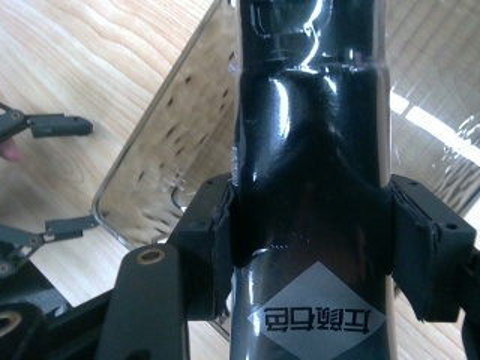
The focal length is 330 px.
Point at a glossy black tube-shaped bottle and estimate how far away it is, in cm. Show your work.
Location: (311, 230)
Edge pixels: (233, 180), (387, 180)
Size in the image = 387 − 233 = 154 px
Actual size ≈ 4.1 cm
Depth = focal length × actual size ÷ size in the image = 330 × 4.1 ÷ 154 = 8.8 cm
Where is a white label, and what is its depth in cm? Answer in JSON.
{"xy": [315, 318], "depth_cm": 8.1}
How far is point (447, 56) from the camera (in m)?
0.204
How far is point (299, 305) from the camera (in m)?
0.081
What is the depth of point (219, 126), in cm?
24.6
